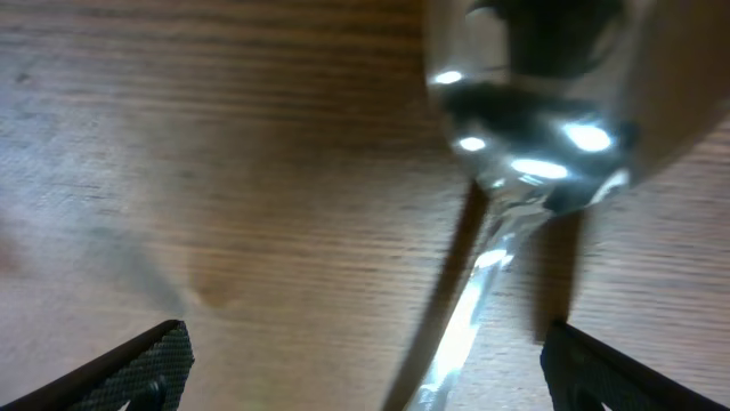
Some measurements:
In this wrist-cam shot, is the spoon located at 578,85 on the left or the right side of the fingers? right
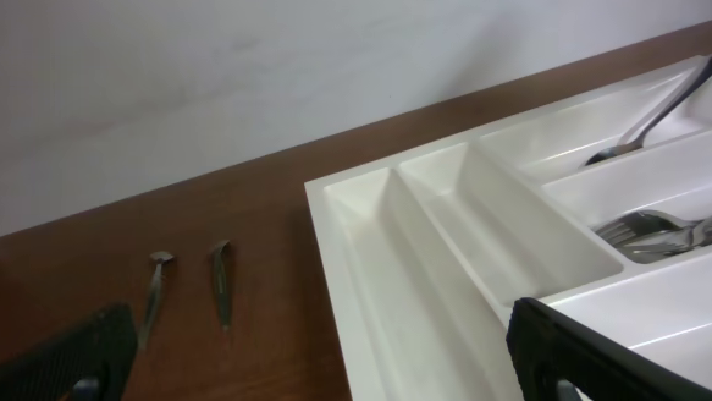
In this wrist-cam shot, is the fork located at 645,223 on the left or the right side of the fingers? right
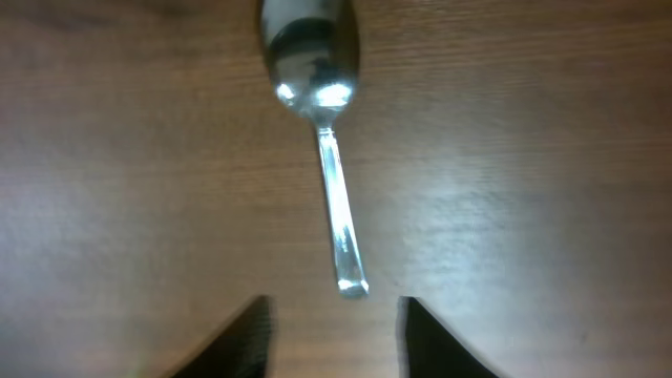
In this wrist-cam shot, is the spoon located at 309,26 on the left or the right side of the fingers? left
